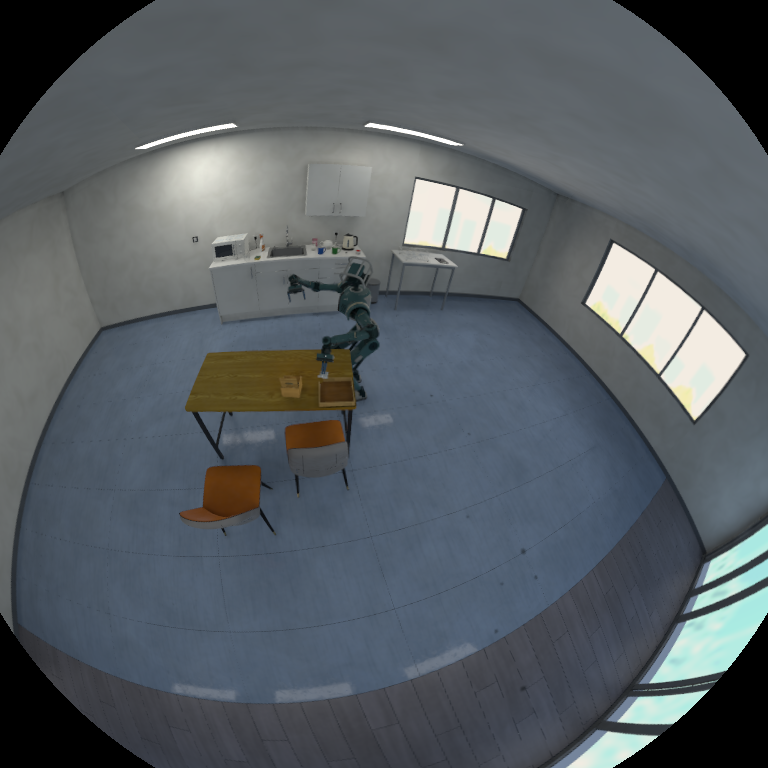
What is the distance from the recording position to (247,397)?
1627mm

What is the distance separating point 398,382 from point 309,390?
1431 millimetres

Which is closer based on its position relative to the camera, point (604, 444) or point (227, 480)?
point (227, 480)

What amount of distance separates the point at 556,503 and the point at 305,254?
4.142 metres

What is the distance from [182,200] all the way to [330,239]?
7.656 feet

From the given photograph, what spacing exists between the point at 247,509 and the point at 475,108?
9.624 ft

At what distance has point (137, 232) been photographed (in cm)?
227.6

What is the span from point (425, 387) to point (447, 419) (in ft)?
1.577

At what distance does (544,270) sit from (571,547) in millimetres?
5068

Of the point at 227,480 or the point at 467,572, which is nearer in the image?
the point at 227,480

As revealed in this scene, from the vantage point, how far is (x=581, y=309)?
12.914 feet

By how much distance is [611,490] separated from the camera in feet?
7.345

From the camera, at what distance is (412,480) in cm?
219.3

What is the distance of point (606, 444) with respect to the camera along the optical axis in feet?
9.036

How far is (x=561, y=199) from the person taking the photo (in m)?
3.617

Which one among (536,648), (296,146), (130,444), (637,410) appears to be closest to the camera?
(536,648)

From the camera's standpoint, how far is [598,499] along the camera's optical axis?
2.154m

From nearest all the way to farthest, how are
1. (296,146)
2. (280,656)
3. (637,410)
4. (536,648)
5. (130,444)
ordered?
1. (280,656)
2. (536,648)
3. (130,444)
4. (296,146)
5. (637,410)

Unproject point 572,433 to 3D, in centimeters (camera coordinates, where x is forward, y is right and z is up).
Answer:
(282.3, 241.1, -63.3)

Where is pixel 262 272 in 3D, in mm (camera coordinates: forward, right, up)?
(3067, -1587, 1456)

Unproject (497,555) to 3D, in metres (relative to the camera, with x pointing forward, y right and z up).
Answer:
(1.753, 0.926, -1.399)

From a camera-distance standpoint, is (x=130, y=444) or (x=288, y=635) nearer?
(x=288, y=635)

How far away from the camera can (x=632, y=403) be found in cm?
311.8
